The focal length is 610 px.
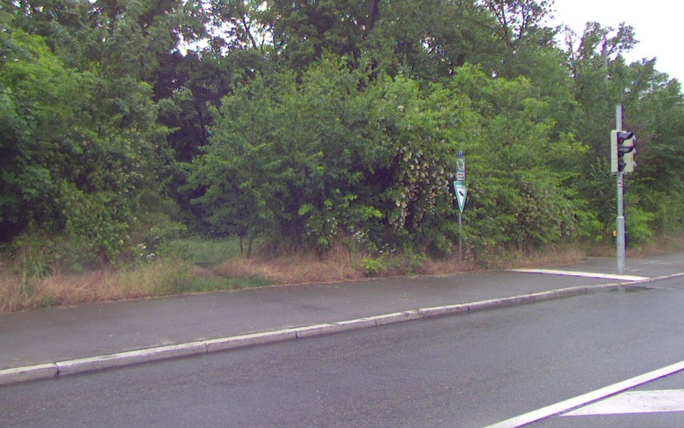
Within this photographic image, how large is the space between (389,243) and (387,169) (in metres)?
1.69

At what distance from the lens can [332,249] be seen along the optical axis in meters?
14.0

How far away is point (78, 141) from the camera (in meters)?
11.5

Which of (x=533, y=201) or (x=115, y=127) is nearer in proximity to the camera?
(x=115, y=127)

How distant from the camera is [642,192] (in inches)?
948

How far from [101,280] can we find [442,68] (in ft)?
93.0

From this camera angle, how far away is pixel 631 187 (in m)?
24.4

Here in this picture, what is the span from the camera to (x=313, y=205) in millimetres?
14178

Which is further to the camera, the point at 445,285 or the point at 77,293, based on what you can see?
the point at 445,285

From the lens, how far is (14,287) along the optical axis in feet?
29.8

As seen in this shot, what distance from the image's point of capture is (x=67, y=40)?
11.7 meters

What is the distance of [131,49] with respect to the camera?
1292 cm

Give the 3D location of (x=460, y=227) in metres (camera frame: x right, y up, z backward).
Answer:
(2.91, -0.32, -16.03)

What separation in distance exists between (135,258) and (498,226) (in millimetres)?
10380

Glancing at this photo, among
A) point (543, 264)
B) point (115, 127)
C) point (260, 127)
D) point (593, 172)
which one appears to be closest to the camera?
point (115, 127)

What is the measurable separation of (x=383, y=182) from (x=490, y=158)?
5561 millimetres

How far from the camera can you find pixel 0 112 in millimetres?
9531

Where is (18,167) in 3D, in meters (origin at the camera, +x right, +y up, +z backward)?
(-5.88, 0.81, -10.46)

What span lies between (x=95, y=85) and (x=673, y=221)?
2189cm

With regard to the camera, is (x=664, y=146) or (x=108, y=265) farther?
(x=664, y=146)

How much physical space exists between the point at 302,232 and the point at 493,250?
220 inches

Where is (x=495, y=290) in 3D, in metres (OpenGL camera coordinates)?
(2.51, -1.22, -10.81)

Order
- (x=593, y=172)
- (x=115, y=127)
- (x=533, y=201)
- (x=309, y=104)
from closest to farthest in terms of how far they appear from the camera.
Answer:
(x=115, y=127), (x=309, y=104), (x=533, y=201), (x=593, y=172)
